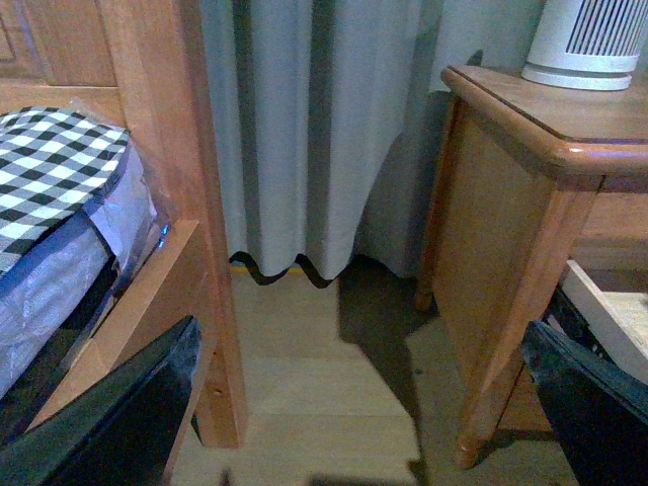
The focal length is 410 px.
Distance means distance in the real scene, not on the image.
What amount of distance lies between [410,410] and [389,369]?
0.096m

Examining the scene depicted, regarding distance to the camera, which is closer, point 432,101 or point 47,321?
point 47,321

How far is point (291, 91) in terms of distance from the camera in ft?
2.376

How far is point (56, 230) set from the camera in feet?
0.767

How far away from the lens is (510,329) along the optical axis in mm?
440

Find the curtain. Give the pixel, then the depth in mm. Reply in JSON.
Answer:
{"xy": [305, 133], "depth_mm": 795}

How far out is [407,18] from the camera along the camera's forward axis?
67.8cm

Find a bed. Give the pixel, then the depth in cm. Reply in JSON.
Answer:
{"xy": [51, 172], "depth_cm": 25.6}

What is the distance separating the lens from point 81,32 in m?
0.308

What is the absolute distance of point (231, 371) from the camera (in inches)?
20.40

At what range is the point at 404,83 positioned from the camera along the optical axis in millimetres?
737

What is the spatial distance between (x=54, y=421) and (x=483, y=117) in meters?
0.570

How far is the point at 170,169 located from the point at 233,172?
1.501 feet

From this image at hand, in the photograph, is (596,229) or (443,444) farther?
(443,444)

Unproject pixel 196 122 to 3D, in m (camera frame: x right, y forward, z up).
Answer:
(-0.113, 0.358, 0.113)

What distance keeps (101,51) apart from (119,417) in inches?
13.30

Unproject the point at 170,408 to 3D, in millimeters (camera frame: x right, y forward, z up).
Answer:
(-33, 87, -35)

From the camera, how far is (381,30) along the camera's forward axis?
0.674 m

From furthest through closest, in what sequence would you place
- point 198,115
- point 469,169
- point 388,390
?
point 388,390
point 469,169
point 198,115
